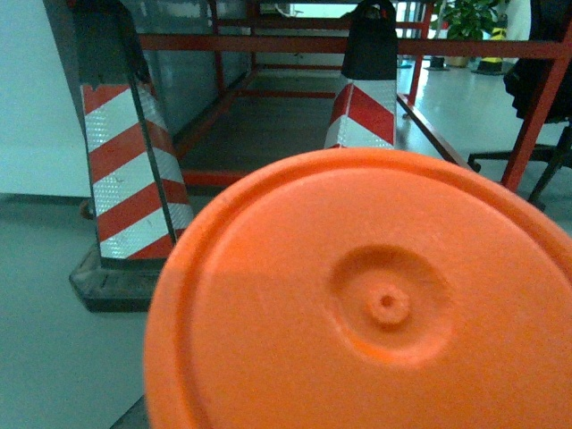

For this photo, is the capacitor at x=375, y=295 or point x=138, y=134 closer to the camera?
The capacitor at x=375, y=295, I think.

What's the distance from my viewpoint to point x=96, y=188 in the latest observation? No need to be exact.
Its depth is about 31 inches.

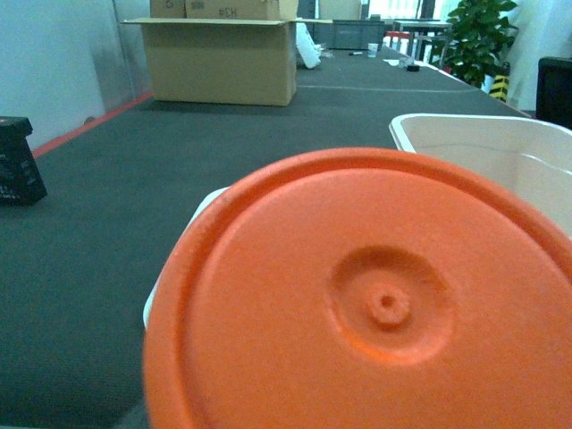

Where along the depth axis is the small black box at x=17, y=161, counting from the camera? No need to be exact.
Somewhere near 22 inches.

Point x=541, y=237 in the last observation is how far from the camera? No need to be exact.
Roughly 3 inches from the viewpoint.

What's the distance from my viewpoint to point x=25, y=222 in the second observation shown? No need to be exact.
Roughly 22 inches from the viewpoint.

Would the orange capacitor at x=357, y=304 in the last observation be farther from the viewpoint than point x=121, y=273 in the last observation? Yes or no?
No

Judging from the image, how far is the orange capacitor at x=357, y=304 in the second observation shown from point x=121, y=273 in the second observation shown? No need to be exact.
They're about 17 inches apart.

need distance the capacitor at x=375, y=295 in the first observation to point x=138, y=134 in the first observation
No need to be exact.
Estimated: 31 inches.

